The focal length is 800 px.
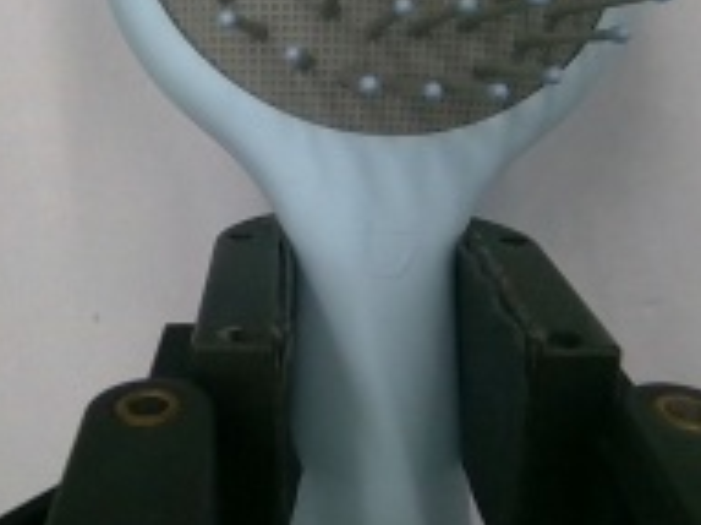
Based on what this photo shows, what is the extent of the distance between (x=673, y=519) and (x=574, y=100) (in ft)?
0.178

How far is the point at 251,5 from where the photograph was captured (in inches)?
3.56

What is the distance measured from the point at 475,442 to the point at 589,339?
0.75 inches

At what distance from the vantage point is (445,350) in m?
0.092

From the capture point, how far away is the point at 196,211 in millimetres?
132

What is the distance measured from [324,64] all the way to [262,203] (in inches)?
1.76

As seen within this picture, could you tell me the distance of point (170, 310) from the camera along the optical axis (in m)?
0.131

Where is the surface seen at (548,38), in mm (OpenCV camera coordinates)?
(23, -26, 94)

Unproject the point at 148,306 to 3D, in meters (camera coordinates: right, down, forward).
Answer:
(-0.034, 0.007, 0.130)

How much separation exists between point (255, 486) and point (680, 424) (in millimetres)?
37

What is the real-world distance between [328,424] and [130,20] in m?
0.051

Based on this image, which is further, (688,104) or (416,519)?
(688,104)

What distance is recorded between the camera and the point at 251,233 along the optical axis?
94mm

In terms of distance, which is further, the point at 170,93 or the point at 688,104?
the point at 688,104

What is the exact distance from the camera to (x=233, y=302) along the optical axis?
0.079 metres

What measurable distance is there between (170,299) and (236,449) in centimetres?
6.2

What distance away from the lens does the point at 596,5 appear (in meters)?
0.092

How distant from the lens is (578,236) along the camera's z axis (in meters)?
0.137

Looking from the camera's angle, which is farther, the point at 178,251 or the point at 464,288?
the point at 178,251

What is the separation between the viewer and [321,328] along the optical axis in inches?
3.54

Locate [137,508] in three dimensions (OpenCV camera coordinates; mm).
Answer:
(-15, 17, 56)
